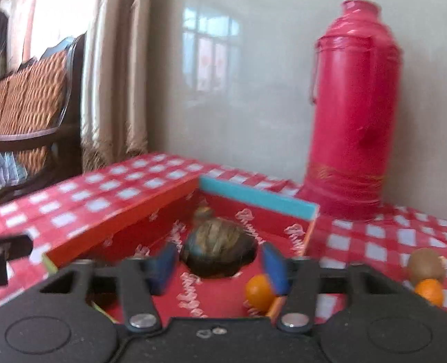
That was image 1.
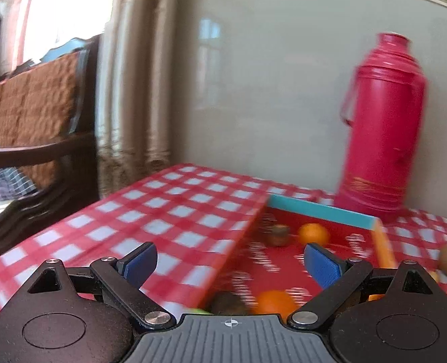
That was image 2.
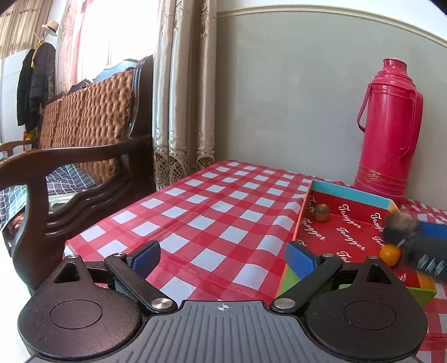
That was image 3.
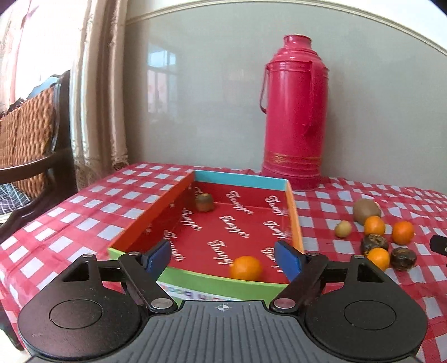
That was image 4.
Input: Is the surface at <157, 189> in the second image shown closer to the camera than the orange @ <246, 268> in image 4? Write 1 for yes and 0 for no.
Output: 0
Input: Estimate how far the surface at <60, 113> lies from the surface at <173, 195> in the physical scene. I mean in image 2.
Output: around 20.0 inches
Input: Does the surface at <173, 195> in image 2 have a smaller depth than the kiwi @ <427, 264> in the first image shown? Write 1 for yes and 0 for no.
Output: 0
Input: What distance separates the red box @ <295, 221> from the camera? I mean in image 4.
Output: around 8.3 inches
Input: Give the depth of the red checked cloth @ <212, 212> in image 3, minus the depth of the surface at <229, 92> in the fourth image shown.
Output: -7.9 inches
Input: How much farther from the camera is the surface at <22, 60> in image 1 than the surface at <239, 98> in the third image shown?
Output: 24.3 inches
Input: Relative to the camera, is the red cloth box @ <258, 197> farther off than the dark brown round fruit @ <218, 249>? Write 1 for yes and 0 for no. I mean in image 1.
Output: 1
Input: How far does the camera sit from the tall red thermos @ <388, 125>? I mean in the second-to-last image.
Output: around 12.8 inches
